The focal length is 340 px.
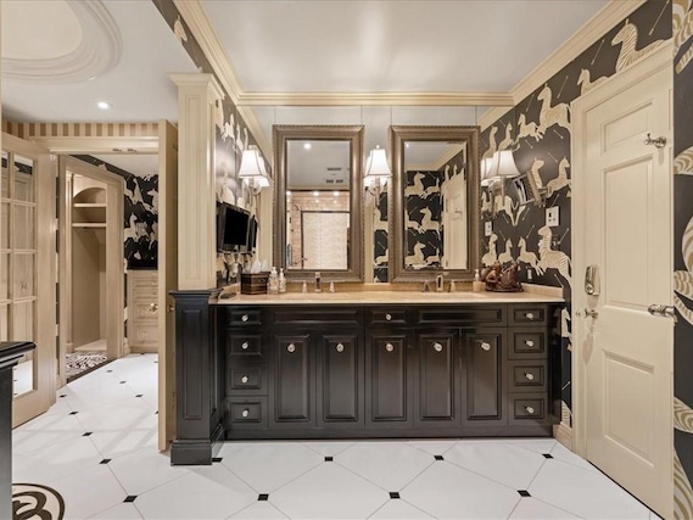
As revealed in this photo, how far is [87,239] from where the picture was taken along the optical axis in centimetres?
490

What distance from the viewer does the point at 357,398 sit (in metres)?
2.45

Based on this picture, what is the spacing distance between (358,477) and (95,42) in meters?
2.87

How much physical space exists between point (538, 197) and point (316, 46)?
1974mm

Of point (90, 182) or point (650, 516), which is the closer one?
point (650, 516)

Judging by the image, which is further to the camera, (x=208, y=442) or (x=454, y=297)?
(x=454, y=297)

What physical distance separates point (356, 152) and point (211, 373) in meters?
2.15

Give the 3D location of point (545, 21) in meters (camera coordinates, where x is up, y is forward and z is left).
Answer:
(1.50, 2.21, -1.24)

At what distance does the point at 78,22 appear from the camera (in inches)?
70.0

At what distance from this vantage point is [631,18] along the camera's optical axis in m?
2.01

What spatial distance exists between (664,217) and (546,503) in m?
1.61

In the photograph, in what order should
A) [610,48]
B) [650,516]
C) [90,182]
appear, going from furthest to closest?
1. [90,182]
2. [610,48]
3. [650,516]

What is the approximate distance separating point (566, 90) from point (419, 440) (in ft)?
8.85

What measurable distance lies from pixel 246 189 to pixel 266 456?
7.03 ft

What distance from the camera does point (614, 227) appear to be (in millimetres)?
2099

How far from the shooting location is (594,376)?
2263 millimetres

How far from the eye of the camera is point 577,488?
201cm

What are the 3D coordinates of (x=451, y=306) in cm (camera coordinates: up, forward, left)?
(-33, 251, -75)

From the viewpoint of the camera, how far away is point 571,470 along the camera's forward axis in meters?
2.19

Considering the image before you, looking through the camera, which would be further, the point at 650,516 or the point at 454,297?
the point at 454,297

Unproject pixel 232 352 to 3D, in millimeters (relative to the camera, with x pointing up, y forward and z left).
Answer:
(-657, 2391, 816)

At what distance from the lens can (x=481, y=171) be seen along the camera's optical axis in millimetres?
3171

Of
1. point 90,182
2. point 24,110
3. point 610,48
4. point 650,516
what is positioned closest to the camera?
point 650,516
